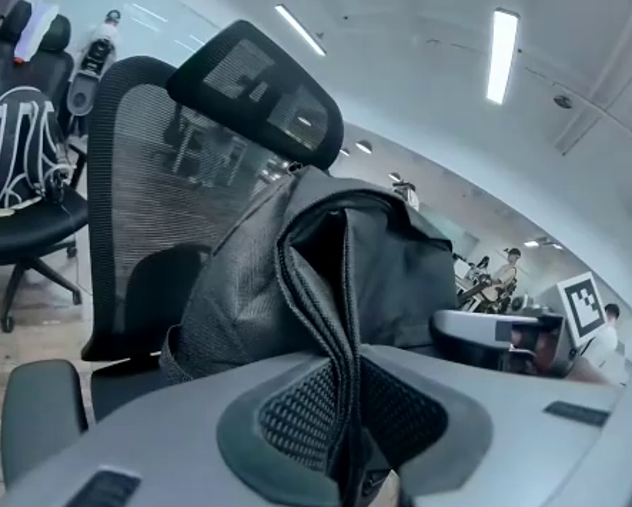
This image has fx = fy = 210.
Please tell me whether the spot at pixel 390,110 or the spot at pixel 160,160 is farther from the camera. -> the spot at pixel 390,110
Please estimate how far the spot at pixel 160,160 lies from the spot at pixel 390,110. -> 169 inches
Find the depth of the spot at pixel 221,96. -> 12 inches
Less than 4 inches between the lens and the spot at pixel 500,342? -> no
